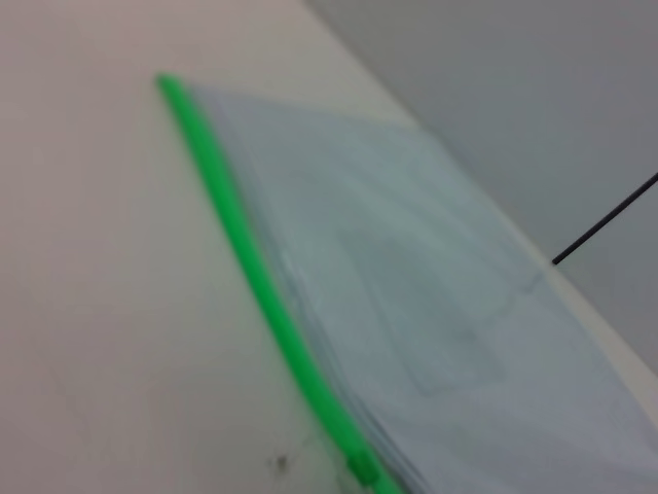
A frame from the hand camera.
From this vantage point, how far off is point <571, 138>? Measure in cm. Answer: 43.8 cm from the camera.
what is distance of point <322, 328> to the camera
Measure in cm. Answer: 27.0 cm.
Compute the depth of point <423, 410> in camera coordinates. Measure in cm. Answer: Roughly 27.3 cm.
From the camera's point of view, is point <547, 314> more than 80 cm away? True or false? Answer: False
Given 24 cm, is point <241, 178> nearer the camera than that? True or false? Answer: False
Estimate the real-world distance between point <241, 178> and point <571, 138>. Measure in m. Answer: That's roughly 0.252 m.
